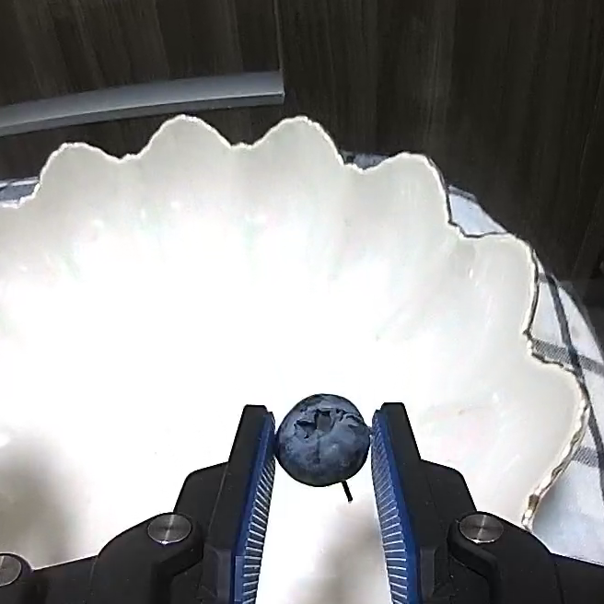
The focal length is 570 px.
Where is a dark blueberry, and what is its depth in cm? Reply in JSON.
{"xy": [322, 438], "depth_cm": 11.1}
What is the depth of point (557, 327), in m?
0.256
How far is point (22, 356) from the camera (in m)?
0.247
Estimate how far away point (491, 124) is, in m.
0.611
